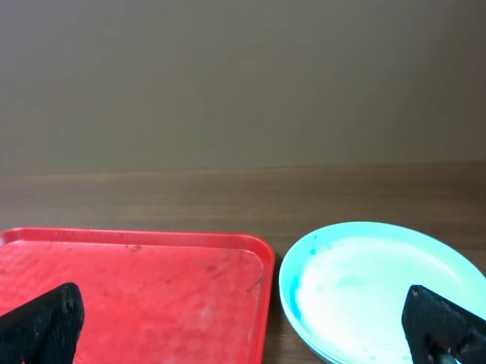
Query: Report fingertip-to-plate located at x=354, y=264 range.
[1] 28.2 cm
[2] 40.4 cm
[3] 57.7 cm
Result: 1
Query: 40 cm forward along the gripper axis — would that still leave it short of the red tray located at x=176, y=286?
[1] No
[2] Yes
Result: 1
Query: Should you shift left or right to be lined up with the red tray located at x=176, y=286?
[1] left
[2] right
Result: 1
